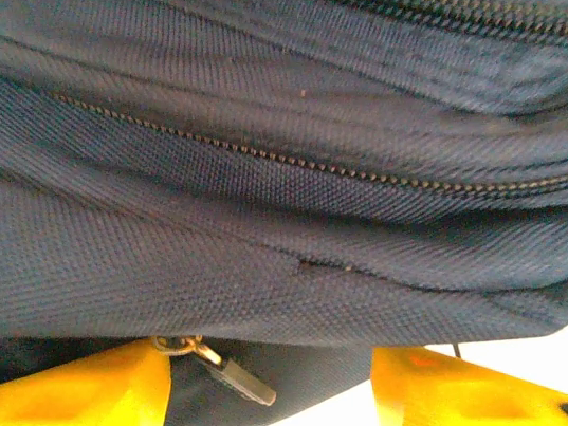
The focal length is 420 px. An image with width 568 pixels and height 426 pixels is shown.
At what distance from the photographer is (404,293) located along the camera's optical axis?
69 millimetres

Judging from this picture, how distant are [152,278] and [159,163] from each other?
0.020 m

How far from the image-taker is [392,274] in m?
0.068

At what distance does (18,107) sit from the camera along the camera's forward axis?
7.0cm

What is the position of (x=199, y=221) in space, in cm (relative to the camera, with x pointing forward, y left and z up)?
(6.7, 1.4, -0.1)

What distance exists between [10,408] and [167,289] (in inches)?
1.16

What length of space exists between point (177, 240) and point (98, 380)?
0.094ft

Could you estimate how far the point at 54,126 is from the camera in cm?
7.0

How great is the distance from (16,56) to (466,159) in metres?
0.076

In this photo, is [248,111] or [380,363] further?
[380,363]

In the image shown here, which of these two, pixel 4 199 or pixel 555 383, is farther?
pixel 555 383

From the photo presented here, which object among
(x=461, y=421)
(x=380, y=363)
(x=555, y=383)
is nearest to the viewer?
(x=461, y=421)

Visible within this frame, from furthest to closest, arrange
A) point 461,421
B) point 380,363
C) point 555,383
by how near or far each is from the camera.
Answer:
point 555,383 > point 380,363 > point 461,421

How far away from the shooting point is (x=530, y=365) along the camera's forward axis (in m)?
0.202

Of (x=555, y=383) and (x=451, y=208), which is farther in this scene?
(x=555, y=383)

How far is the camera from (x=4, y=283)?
0.064 metres

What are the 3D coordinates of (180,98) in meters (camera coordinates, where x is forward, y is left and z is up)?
(0.067, 0.017, 0.019)

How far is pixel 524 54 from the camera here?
0.070m

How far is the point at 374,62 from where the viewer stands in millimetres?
71

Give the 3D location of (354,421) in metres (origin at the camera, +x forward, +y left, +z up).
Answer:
(0.166, -0.028, -0.082)

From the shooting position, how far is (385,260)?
0.224ft

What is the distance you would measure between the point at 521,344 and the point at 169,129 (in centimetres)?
20.4
